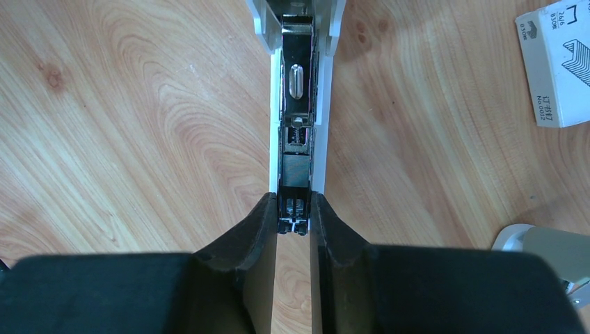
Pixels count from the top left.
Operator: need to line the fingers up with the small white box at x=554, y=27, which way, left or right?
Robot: right
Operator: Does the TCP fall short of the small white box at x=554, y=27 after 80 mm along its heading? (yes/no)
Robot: no
